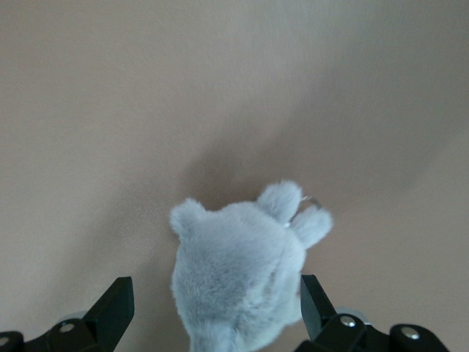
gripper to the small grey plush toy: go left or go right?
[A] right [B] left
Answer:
[A]
